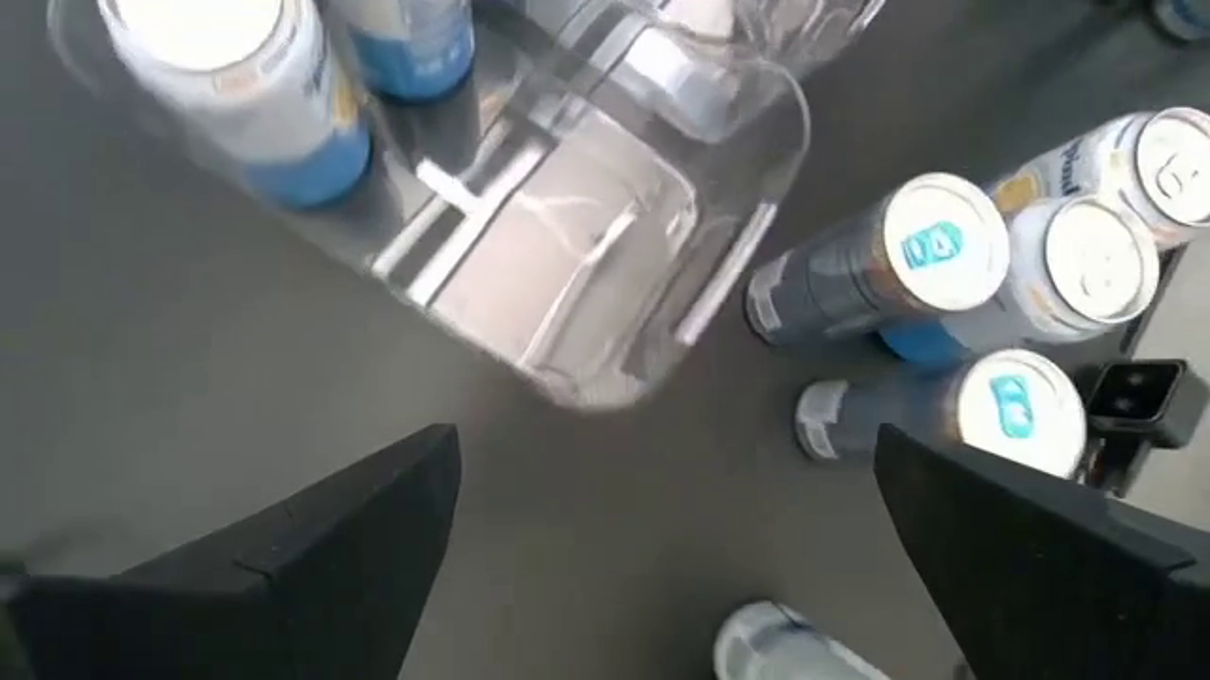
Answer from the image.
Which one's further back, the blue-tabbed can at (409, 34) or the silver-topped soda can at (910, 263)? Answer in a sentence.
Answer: Between the silver-topped soda can at (910, 263) and the blue-tabbed can at (409, 34), the one that lies farther from the camera is the blue-tabbed can.
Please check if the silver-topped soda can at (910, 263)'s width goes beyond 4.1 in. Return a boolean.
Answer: False
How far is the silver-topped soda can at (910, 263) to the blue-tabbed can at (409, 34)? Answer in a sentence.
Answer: The distance of the silver-topped soda can at (910, 263) from the blue-tabbed can at (409, 34) is about 23.1 cm.
